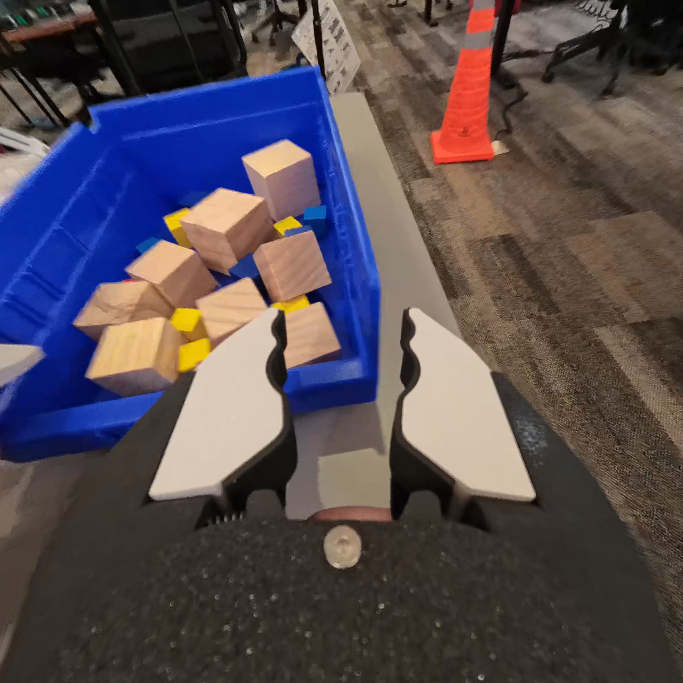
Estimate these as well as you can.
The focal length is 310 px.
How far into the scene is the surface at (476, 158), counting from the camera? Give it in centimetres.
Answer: 151.8 centimetres
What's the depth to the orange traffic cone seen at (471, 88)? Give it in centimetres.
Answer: 135.1 centimetres
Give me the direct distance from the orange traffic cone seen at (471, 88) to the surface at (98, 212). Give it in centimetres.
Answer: 171.3 centimetres
